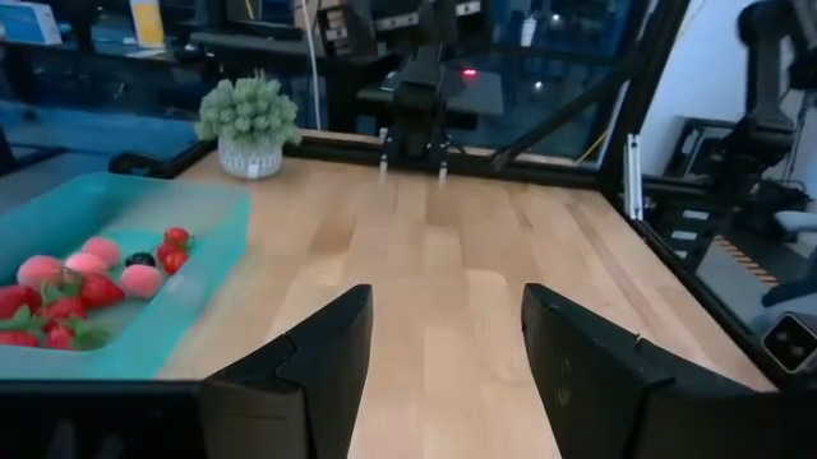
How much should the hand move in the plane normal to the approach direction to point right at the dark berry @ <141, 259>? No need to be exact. left by 11 inches, down by 4 inches
